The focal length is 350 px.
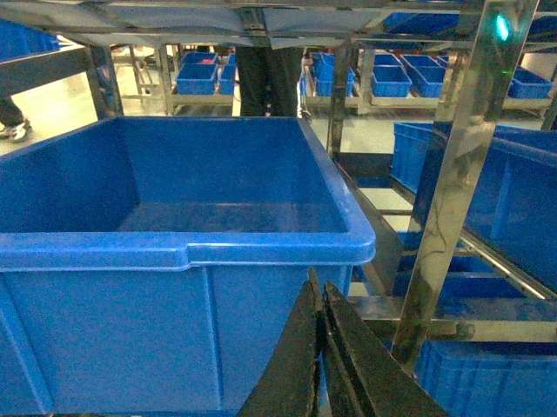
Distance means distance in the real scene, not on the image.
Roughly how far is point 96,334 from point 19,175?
249mm

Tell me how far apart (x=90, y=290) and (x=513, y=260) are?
58.6 centimetres

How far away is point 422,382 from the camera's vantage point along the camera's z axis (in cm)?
76.4

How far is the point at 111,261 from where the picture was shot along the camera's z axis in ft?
0.673

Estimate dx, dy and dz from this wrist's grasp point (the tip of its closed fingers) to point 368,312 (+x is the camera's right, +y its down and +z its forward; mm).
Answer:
(88, 90, 326)

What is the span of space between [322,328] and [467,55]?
0.910 ft

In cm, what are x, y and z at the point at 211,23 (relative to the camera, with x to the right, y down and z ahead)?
(-13.1, -33.8, 60.8)

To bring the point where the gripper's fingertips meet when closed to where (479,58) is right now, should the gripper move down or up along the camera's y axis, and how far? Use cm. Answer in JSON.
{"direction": "up", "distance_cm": 14.7}

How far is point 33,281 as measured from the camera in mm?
223

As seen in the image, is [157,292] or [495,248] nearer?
[157,292]

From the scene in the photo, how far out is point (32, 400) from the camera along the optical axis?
0.892 feet

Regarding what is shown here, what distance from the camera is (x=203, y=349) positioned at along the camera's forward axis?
0.256m

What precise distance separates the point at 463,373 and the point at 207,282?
0.665 metres

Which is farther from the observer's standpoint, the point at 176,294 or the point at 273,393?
the point at 176,294

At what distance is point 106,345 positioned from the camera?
0.251 meters

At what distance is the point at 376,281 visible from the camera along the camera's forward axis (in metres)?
0.510

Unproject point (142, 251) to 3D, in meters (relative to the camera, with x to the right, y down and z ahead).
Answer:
(-0.084, 0.019, 0.205)

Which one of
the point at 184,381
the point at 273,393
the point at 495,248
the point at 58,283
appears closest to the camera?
the point at 273,393

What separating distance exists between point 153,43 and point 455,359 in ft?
3.126

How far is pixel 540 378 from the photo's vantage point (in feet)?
2.325

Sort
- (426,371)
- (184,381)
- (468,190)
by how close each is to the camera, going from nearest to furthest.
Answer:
(184,381) → (468,190) → (426,371)

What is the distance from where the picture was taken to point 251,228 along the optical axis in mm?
610

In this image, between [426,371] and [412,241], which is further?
[426,371]

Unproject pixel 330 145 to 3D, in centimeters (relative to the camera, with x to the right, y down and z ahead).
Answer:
(12.7, -22.0, 106.3)

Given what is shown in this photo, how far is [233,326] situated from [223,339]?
0.015m

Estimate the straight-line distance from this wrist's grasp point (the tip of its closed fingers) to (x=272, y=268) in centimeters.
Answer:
12.5

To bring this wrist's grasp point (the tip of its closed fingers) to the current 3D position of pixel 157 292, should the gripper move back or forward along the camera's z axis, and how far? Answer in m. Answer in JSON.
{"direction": "forward", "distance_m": 0.128}
